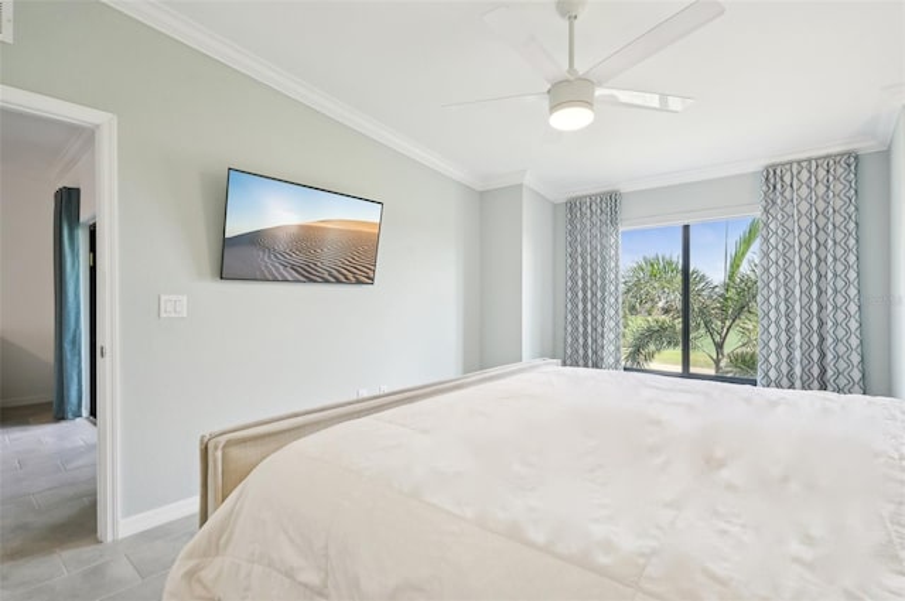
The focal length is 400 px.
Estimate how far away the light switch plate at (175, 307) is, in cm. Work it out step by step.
Edge pixels: (159, 305), (187, 305)
Real size ≈ 15.0 cm
Apparent size = 187 − 159 = 28 px
Depth = focal length × real size / apparent size = 400 × 15.0 / 28 = 214.3 cm
